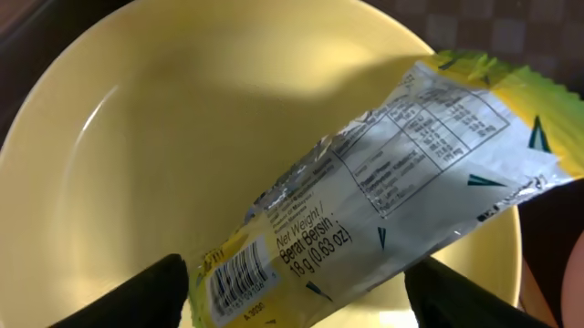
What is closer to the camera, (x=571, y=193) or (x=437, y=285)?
(x=437, y=285)

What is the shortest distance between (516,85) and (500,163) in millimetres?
21

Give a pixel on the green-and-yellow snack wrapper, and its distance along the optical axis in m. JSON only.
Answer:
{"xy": [383, 182], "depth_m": 0.079}

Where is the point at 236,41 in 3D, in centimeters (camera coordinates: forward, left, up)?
(11.3, 2.2, 4.7)

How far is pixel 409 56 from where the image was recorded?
3.83 inches

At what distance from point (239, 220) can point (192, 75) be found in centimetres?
6.3

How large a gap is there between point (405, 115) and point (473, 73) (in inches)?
0.81

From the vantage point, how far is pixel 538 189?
0.218ft

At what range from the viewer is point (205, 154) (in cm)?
12.5

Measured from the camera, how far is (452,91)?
7.8cm

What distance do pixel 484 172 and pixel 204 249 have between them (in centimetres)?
10.4

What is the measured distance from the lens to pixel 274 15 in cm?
10.6

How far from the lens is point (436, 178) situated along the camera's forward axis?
0.242ft

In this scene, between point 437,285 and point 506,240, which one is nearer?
point 437,285

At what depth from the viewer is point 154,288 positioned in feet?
0.251

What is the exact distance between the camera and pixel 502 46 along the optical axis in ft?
0.374

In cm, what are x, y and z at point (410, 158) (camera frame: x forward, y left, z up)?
(7.7, -3.0, 0.2)

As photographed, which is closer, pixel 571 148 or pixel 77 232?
pixel 571 148
